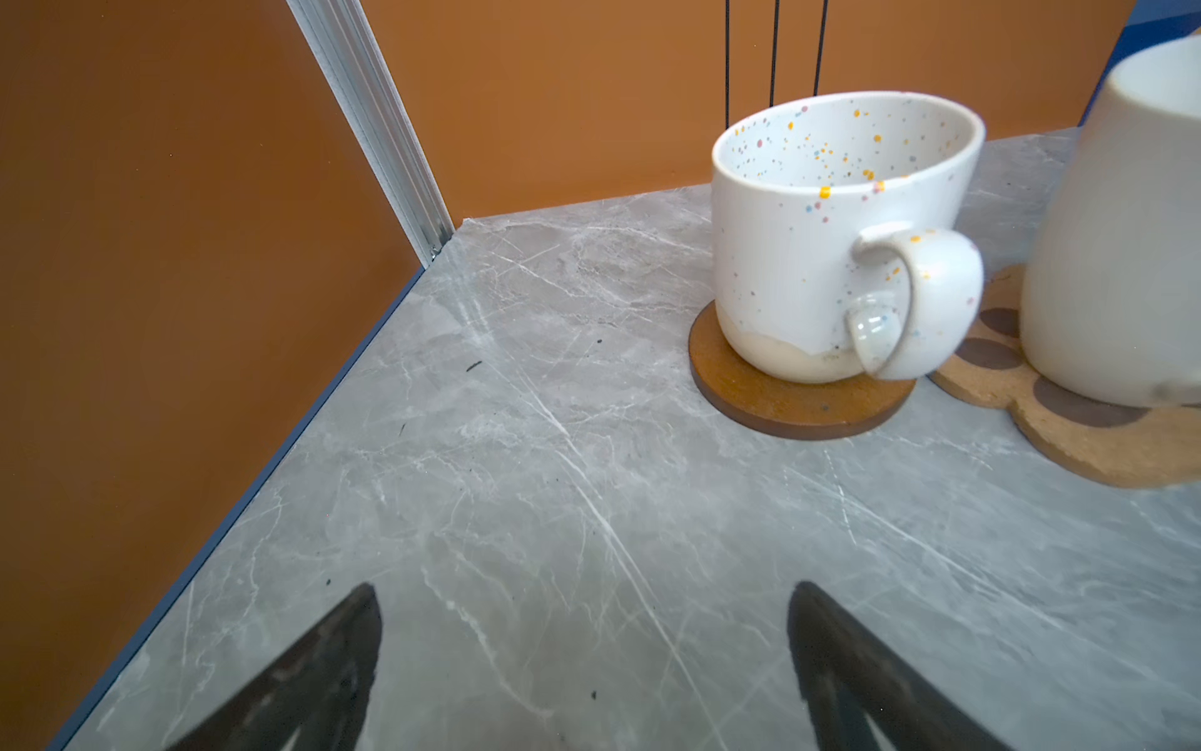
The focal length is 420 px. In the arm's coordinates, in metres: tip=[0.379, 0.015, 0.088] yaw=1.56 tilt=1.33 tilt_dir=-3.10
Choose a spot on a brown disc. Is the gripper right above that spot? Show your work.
Brown disc: pixel (777, 408)
Going straight down, the gripper lands at: (625, 707)
Error right in the picture ~ 0.083 m
Error up in the picture ~ 0.100 m
Picture right, in the arm's axes = (cos(yaw), sin(yaw)) = (cos(1.56), sin(1.56)) = (0.011, 1.000)
Picture up, in the arm's axes = (-sin(yaw), cos(yaw)) = (-1.000, 0.011)
Move = error right * picture right + error up * picture up = 0.083 * (0.011, 1.000) + 0.100 * (-1.000, 0.011) = (-0.099, 0.084) m
New position = tip + move = (0.379, 0.015) + (-0.099, 0.084) = (0.280, 0.099) m
Distance to move = sqrt((-0.099)**2 + 0.084**2) = 0.130 m
Lined up (within 0.02 m)? 0.130 >= 0.02, so no
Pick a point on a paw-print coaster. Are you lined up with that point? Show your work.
Paw-print coaster: pixel (978, 377)
Going straight down, the gripper lands at: (625, 707)
Error right in the picture ~ 0.171 m
Error up in the picture ~ 0.102 m
Picture right, in the arm's axes = (cos(yaw), sin(yaw)) = (cos(1.56), sin(1.56)) = (0.011, 1.000)
Picture up, in the arm's axes = (-sin(yaw), cos(yaw)) = (-1.000, 0.011)
Move = error right * picture right + error up * picture up = 0.171 * (0.011, 1.000) + 0.102 * (-1.000, 0.011) = (-0.100, 0.172) m
New position = tip + move = (0.379, 0.015) + (-0.100, 0.172) = (0.279, 0.187) m
Distance to move = sqrt((-0.100)**2 + 0.172**2) = 0.199 m
Lined up (within 0.02 m)? 0.199 >= 0.02, so no
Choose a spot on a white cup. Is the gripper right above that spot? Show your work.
White cup: pixel (848, 277)
Going straight down, the gripper lands at: (625, 707)
Error right in the picture ~ 0.098 m
Error up in the picture ~ 0.093 m
Picture right, in the arm's axes = (cos(yaw), sin(yaw)) = (cos(1.56), sin(1.56)) = (0.011, 1.000)
Picture up, in the arm's axes = (-sin(yaw), cos(yaw)) = (-1.000, 0.011)
Move = error right * picture right + error up * picture up = 0.098 * (0.011, 1.000) + 0.093 * (-1.000, 0.011) = (-0.092, 0.099) m
New position = tip + move = (0.379, 0.015) + (-0.092, 0.099) = (0.287, 0.114) m
Distance to move = sqrt((-0.092)**2 + 0.099**2) = 0.135 m
Lined up (within 0.02 m)? 0.135 >= 0.02, so no
